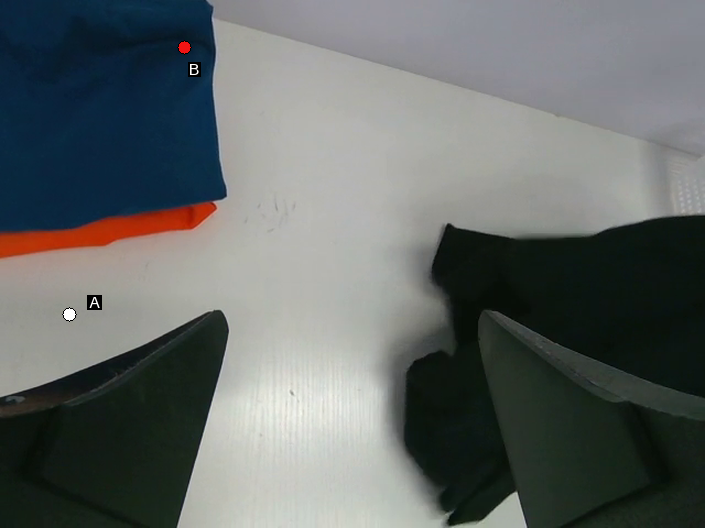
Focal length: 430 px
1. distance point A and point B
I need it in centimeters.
~26.5 cm
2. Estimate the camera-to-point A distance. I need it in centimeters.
~39.9 cm
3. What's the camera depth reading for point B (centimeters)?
~37.3 cm
